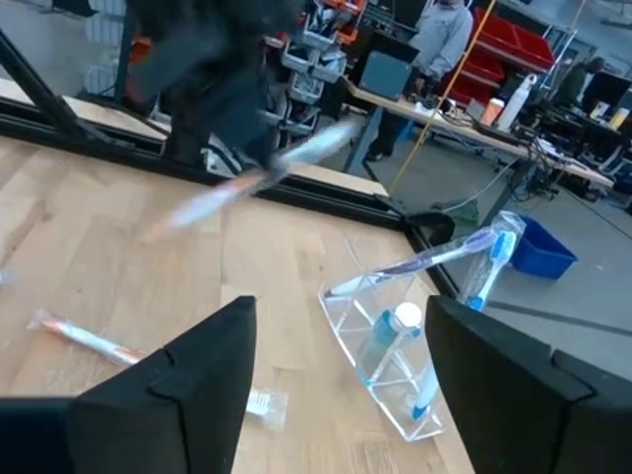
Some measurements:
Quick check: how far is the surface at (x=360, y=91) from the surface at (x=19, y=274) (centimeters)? approx. 196.7cm
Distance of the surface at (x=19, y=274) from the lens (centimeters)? approx. 34.9cm
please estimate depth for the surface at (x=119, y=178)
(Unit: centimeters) approx. 53.0cm
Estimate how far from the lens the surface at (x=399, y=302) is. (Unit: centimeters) approx. 53.0cm
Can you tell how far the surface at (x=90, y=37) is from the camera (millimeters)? approx. 2389mm
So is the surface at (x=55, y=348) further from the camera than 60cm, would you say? nope
